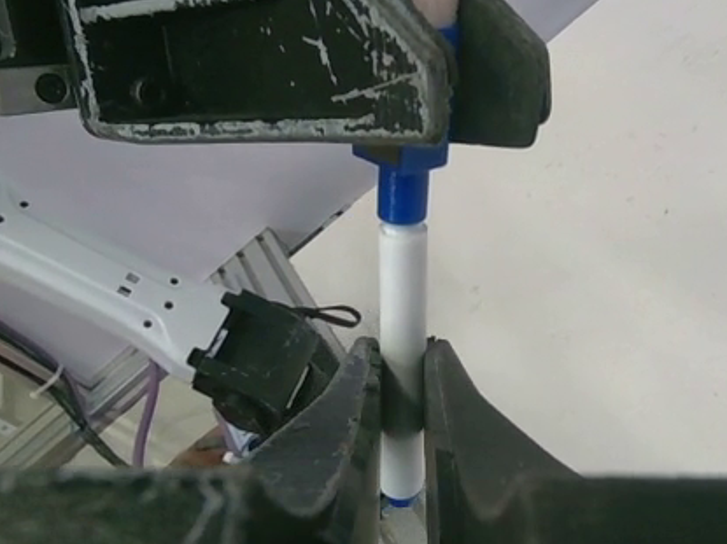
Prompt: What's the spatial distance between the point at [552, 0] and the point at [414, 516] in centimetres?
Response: approximately 62.7 cm

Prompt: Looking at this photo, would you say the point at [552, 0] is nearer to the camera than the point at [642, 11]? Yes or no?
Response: no

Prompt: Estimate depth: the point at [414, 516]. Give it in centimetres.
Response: approximately 47.6 cm

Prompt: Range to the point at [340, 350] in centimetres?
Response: approximately 62.3 cm

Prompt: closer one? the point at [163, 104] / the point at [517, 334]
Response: the point at [163, 104]

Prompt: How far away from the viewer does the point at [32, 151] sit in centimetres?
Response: approximately 68.9 cm

